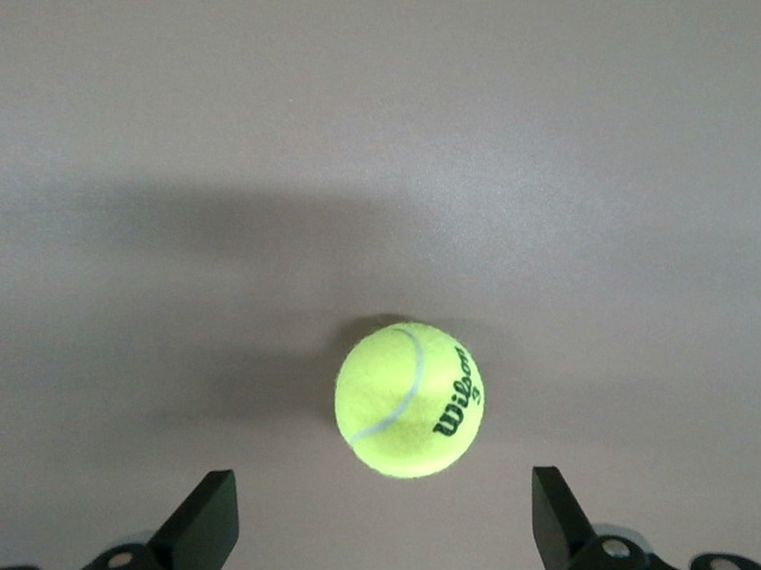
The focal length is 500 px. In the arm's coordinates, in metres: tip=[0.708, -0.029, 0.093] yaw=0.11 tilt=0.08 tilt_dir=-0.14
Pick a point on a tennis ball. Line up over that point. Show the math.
Tennis ball: at (410, 389)
Where the gripper would land: (383, 426)
Offset right in the picture ≈ 0.012 m
Offset up in the picture ≈ 0.016 m
Picture right, in the arm's axes = (cos(yaw), sin(yaw)) = (cos(0.11), sin(0.11)) = (0.994, 0.110)
Picture up, in the arm's axes = (-sin(yaw), cos(yaw)) = (-0.110, 0.994)
Move = offset right * picture right + offset up * picture up = 0.012 * (0.994, 0.110) + 0.016 * (-0.110, 0.994) = (0.010, 0.017) m
Target = tip + move = (0.708, -0.029) + (0.010, 0.017) = (0.718, -0.012) m
Length of the move = sqrt(0.010^2 + 0.017^2) = 0.01972 m
Already lined up (within 0.02 m)? 0.01972 < 0.02, so yes
